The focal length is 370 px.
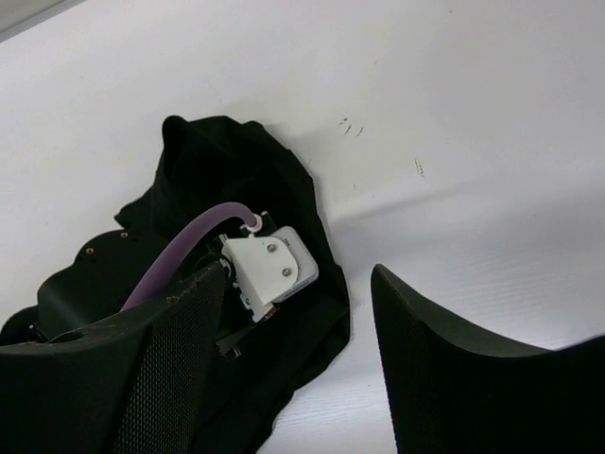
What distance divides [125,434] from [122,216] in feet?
1.451

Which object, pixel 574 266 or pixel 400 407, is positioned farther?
pixel 574 266

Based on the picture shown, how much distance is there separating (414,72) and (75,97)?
17.71 inches

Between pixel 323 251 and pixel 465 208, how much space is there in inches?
6.06

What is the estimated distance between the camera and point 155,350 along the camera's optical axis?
8.7 centimetres

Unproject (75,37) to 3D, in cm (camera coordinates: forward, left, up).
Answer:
(51.0, 32.8, 26.0)

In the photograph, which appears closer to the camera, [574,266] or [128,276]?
[128,276]

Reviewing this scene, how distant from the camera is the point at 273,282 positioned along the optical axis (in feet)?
0.819

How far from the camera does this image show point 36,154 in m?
0.517

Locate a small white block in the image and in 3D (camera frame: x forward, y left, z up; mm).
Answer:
(274, 267), at (251, 25, -29)

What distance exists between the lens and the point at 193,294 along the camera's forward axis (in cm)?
11.3

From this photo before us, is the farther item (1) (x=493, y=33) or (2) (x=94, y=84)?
(2) (x=94, y=84)

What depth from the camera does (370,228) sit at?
0.405 metres

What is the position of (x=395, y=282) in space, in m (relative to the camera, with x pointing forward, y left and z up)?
(0.124, -0.028, -0.019)

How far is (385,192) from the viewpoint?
403 millimetres

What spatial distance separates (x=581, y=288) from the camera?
356 mm

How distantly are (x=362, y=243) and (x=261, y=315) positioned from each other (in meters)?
0.174

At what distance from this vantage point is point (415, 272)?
392 millimetres
